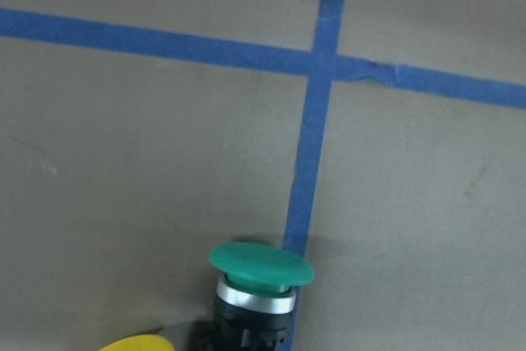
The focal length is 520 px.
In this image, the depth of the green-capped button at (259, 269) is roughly 0.18 meters.
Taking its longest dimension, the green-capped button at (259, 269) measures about 0.04 meters.
